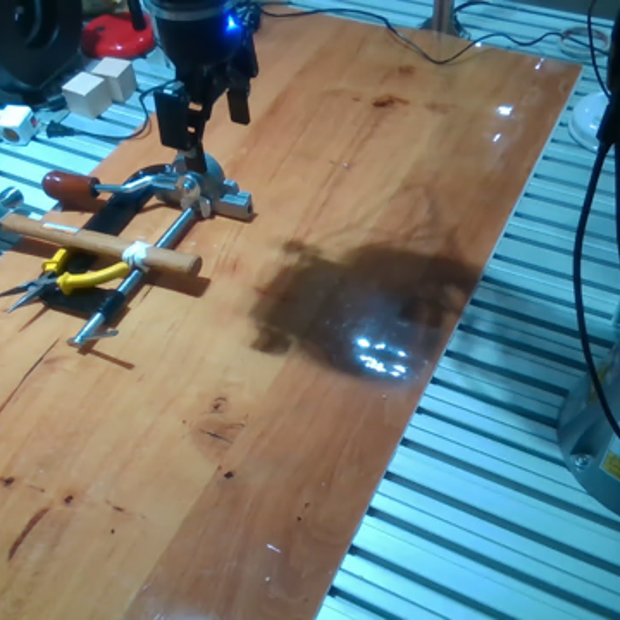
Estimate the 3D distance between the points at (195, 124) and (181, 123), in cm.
2.9
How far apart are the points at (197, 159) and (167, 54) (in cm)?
10.6
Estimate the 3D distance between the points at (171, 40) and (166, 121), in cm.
7.2
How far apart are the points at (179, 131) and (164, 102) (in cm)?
3.0
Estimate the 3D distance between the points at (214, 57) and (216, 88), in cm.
4.1
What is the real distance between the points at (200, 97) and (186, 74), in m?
0.03
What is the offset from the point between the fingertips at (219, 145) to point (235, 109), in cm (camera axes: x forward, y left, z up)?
1.5, -1.5, 4.2
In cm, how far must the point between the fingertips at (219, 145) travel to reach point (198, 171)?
4.9
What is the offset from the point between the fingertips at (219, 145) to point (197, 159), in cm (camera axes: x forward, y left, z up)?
-4.4, 1.7, -2.3
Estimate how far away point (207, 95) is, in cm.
75.7
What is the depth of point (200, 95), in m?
0.76
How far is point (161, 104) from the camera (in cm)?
73.2
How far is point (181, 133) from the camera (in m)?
0.74
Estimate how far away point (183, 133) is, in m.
0.74
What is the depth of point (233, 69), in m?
0.78
